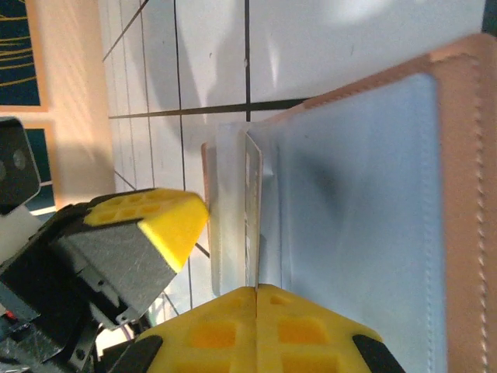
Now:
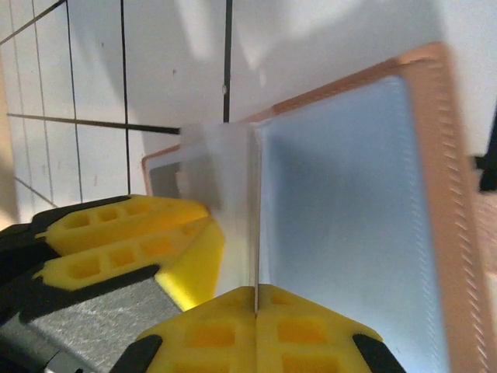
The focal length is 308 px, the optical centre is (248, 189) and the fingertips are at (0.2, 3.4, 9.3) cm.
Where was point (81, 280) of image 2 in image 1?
[102, 221]
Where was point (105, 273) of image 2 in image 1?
[115, 219]
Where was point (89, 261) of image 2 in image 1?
[110, 214]
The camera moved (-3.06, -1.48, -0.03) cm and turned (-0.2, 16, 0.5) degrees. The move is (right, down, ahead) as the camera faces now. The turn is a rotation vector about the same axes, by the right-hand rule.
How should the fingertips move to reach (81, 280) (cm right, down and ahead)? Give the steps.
Match in image 1: (102, 221)
Lens distortion: small
With the camera's turn undone = (102, 221) rotated by (0.2, -16, -0.5) degrees = (-23, 228)
Disparity in x = -23 - 81 = -104 px
Pixels from centre = -23 - 248 = -271 px
Depth = (focal length · move right - pixels from centre · move ahead) / disparity = (308 · (-3.06) - (-271) · (-0.03)) / (-104) = (-942.48 - 8.13) / (-104) = -950.61 / (-104) = 9.1 cm
Right of the camera = (x - centre x) · depth / focal length = (81 - 248) · 9.1 / 308 = -4.9 cm
Down from the camera = (y - centre y) · depth / focal length = (280 - 189) · 9.1 / 308 = 2.7 cm
From the fingertips = (right, down, depth) - fingertips = (-4.9, 2.7, 9.1) - (0.2, 3.4, 9.3) = (-5.1, -0.7, -0.2) cm
Between the fingers? no
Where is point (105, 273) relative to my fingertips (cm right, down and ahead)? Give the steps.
Match in image 1: (115, 219)
Lens distortion: small
With the camera's turn undone = (115, 219) rotated by (0.2, -16, -0.5) degrees = (-4, 225)
Disparity in x = -4 - 105 = -109 px
Pixels from centre = -4 - 248 = -252 px
Depth = (focal length · move right - pixels from centre · move ahead) / disparity = (308 · (-3.06) - (-252) · (-0.03)) / (-109) = (-942.48 - 7.56) / (-109) = -950.04 / (-109) = 8.7 cm
Right of the camera = (x - centre x) · depth / focal length = (105 - 248) · 8.7 / 308 = -4.0 cm
Down from the camera = (y - centre y) · depth / focal length = (273 - 189) · 8.7 / 308 = 2.4 cm
From the fingertips = (right, down, depth) - fingertips = (-4.0, 2.4, 8.7) - (0.2, 3.4, 9.3) = (-4.2, -1.0, -0.6) cm
Between the fingers? maybe
